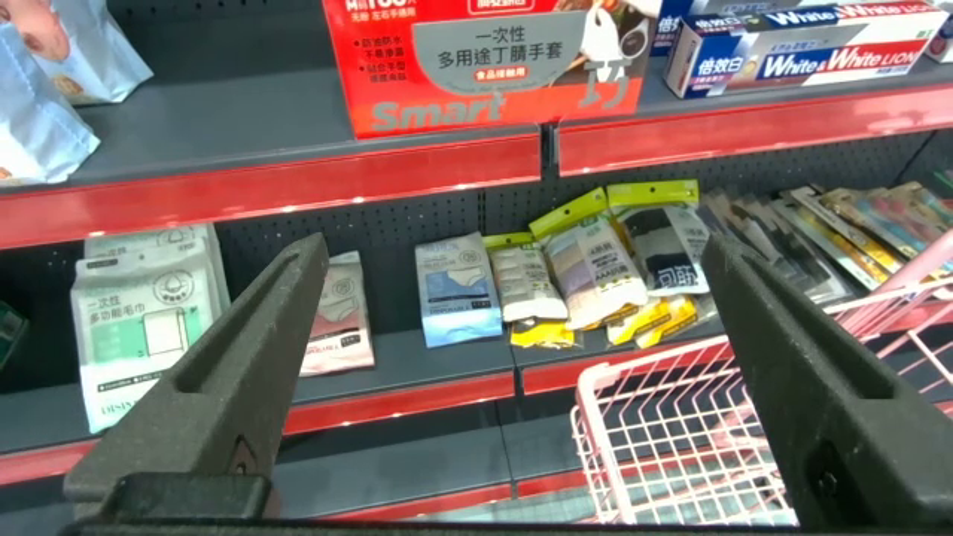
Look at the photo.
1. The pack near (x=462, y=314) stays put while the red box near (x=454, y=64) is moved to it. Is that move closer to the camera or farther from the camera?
farther
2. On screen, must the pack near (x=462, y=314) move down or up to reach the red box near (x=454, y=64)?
up
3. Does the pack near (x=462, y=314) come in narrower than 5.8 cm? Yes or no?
no
